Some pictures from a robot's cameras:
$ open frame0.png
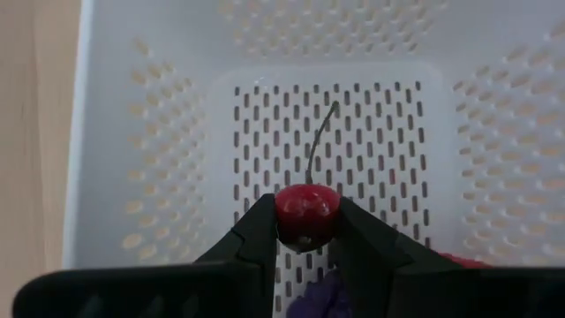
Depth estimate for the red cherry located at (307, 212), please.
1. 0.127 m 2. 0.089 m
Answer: 2.
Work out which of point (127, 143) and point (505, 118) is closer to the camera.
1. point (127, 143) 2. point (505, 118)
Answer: 1.
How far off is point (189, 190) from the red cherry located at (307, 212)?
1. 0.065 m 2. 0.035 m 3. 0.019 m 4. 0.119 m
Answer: 1.
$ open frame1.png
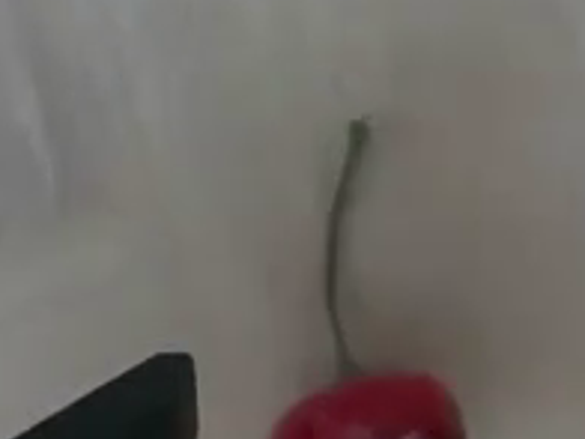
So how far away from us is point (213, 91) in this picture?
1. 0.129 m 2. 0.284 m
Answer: 1.
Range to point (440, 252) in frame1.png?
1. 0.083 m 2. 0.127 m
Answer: 2.
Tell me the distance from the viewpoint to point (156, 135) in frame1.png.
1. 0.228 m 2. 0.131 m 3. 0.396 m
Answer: 2.
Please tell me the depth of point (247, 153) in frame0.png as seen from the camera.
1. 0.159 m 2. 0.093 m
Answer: 1.
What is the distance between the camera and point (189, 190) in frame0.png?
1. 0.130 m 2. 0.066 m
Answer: 1.
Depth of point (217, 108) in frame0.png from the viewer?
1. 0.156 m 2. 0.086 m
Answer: 1.
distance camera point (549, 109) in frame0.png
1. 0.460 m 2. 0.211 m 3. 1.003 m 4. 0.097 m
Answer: 4.
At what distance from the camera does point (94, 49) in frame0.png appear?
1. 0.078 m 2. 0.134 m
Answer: 1.
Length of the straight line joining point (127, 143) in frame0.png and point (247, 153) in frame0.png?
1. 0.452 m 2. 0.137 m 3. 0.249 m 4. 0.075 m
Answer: 4.
